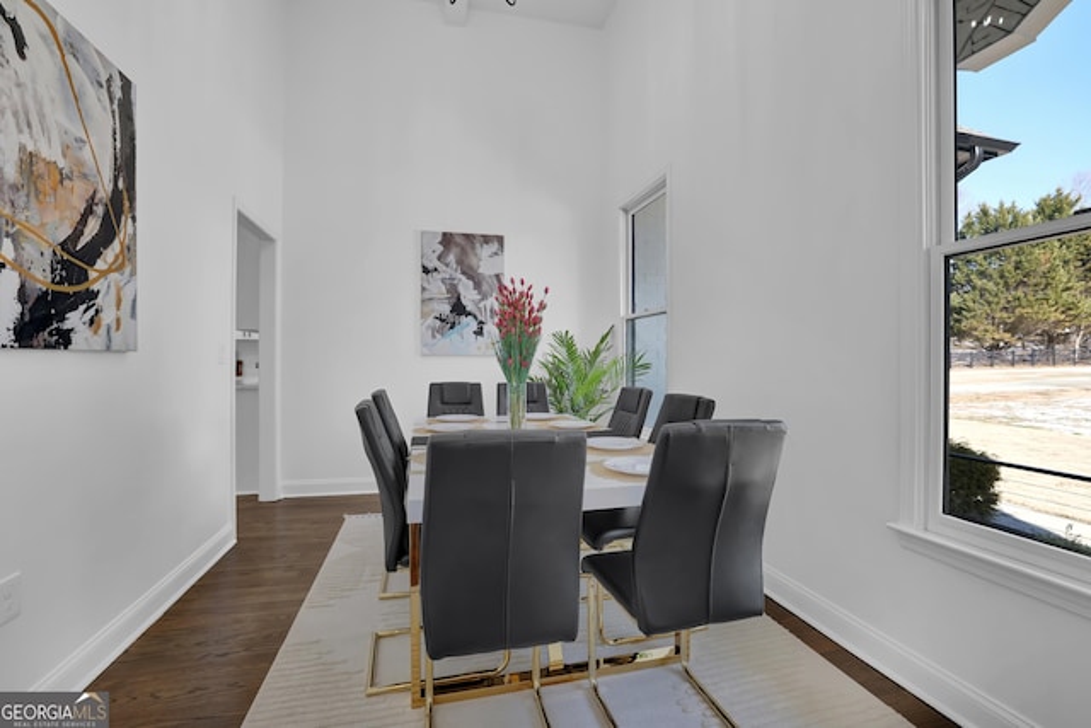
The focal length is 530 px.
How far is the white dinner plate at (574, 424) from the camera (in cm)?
288.1
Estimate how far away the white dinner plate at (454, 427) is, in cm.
275.6
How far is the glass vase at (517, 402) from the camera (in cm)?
243.8
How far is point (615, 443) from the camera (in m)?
2.275
